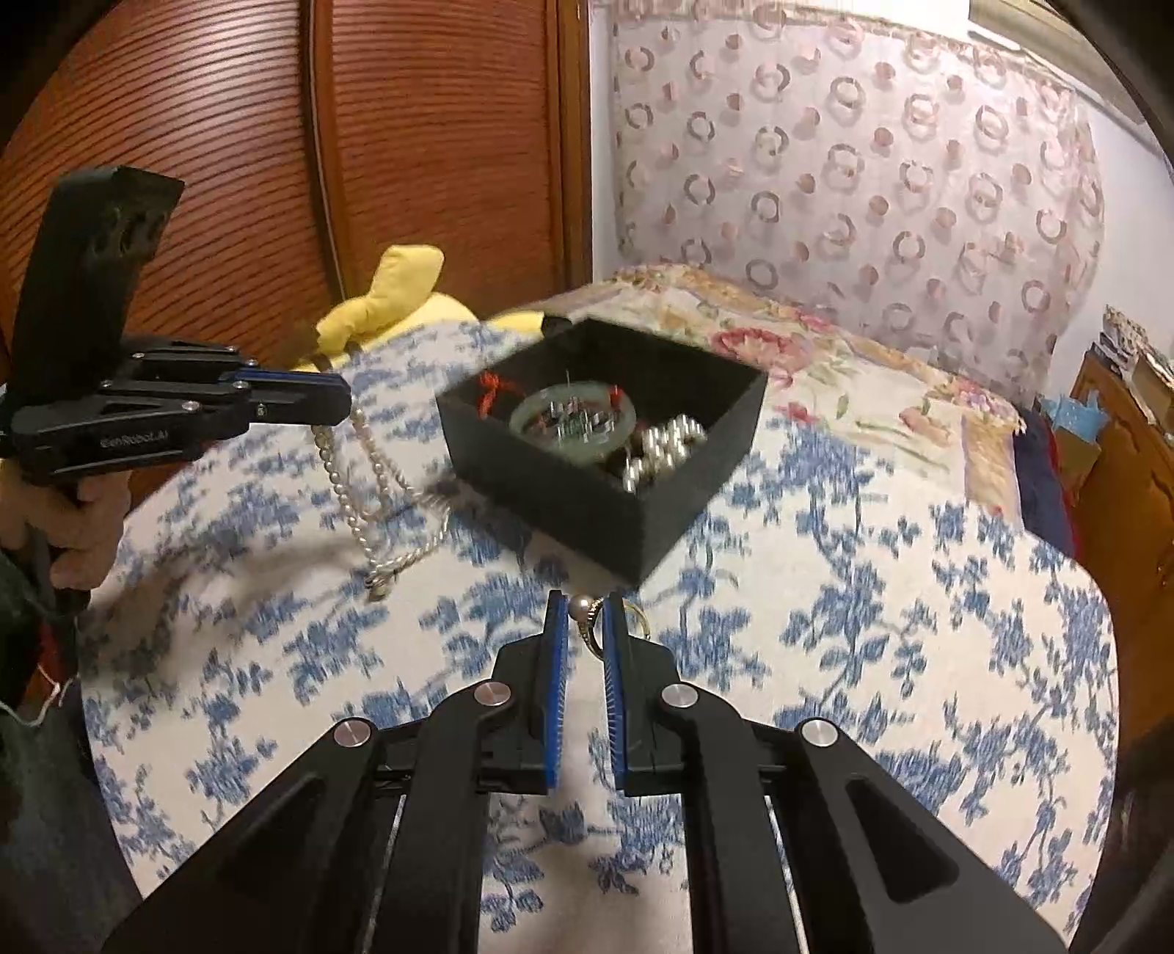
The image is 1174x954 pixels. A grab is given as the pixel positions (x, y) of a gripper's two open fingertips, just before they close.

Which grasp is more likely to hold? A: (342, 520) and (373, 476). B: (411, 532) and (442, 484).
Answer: A

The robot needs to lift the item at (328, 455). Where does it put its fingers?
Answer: [[339, 524], [382, 480]]

